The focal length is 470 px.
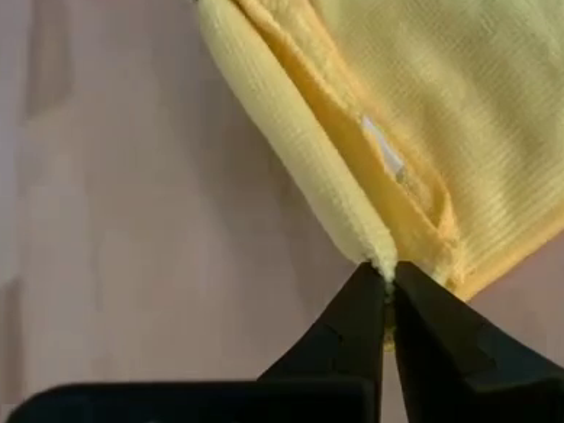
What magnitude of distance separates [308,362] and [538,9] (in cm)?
11.3

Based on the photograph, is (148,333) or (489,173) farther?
(148,333)

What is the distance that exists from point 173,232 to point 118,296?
0.033 m

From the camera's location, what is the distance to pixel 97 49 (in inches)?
8.21

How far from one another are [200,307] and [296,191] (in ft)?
0.170

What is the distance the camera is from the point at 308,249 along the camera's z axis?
0.484 ft

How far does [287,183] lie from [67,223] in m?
0.101

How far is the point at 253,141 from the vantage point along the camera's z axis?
163 millimetres

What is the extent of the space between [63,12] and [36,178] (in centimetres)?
7.7

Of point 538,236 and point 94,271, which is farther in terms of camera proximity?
point 94,271

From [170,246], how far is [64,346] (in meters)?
0.061

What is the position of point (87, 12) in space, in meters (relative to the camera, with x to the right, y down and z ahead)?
(-0.084, -0.088, 0.215)

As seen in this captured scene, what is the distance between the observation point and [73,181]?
0.204 meters

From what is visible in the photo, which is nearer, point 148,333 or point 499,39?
point 499,39

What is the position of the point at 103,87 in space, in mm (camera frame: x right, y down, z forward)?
(-73, -51, 203)

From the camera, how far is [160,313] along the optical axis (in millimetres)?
172

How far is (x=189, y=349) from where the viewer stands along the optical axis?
6.47 inches

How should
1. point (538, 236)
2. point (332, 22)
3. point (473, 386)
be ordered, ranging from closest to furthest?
point (473, 386) → point (538, 236) → point (332, 22)

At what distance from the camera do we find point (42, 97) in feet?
0.727

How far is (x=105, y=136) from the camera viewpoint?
198mm

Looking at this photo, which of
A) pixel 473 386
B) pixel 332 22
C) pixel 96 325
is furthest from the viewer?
pixel 96 325

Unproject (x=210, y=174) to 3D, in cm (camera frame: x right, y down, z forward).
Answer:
(-2.4, -1.3, 17.0)

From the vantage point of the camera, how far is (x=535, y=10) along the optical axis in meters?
0.118
